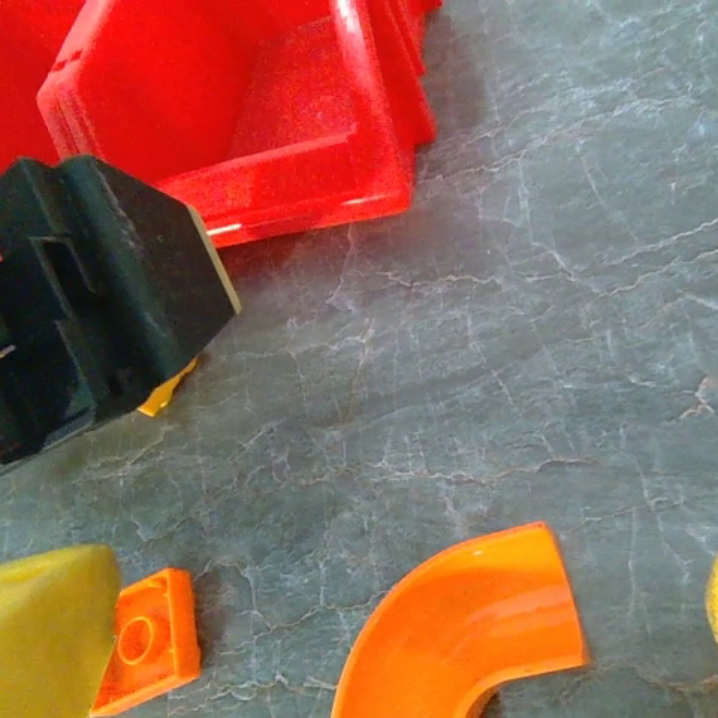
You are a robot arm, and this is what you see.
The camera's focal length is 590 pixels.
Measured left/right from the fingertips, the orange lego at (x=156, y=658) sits 7.6 cm to the left.
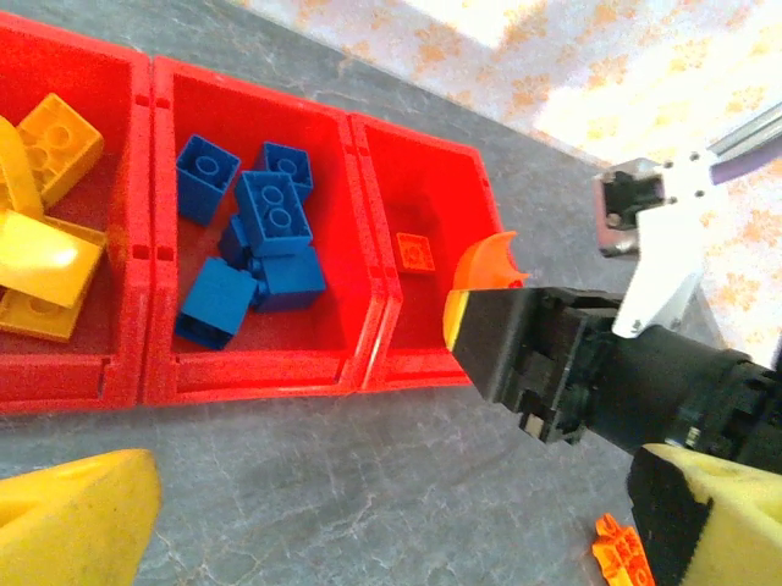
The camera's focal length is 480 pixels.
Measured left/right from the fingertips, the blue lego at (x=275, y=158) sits 8.0 cm to the left.
